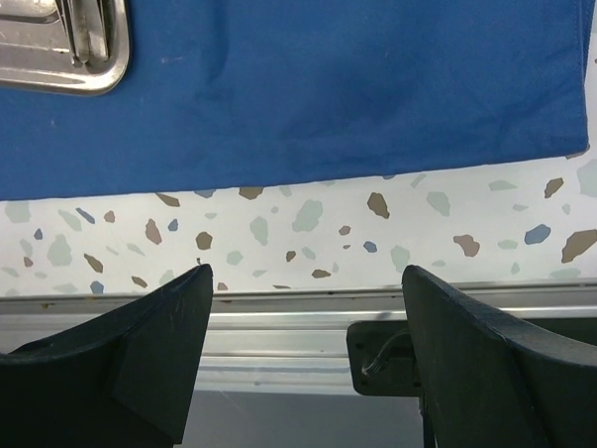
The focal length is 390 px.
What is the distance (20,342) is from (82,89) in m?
0.281

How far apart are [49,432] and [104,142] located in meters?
0.228

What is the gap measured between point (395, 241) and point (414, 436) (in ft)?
0.653

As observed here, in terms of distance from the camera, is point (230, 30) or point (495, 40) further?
point (230, 30)

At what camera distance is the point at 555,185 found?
218 mm

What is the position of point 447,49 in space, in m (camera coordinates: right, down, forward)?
(0.073, -0.085, 0.187)

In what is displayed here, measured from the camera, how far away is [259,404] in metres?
0.356

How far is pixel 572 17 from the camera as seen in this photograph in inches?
6.66

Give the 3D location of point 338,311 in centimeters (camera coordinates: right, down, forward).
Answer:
(3.0, 6.6, 29.0)

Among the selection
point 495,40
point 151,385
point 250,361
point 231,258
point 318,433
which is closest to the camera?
point 151,385

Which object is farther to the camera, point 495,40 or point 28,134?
point 28,134

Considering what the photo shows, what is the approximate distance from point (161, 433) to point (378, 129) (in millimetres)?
172

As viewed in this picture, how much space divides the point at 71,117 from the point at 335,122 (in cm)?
16.8

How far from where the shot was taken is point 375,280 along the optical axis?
10.73 inches

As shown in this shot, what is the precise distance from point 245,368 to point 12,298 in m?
0.219

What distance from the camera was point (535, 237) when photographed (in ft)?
0.771

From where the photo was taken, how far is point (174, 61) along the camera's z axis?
0.217 meters

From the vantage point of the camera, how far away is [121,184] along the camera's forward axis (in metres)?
0.265

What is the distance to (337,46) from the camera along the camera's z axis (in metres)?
0.197

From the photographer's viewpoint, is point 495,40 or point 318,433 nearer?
point 495,40

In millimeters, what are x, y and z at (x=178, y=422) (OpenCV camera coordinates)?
(-34, 57, 111)

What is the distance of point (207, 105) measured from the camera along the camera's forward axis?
0.741ft

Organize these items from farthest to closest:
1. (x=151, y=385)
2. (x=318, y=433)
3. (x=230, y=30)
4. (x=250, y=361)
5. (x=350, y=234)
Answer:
1. (x=318, y=433)
2. (x=250, y=361)
3. (x=350, y=234)
4. (x=230, y=30)
5. (x=151, y=385)
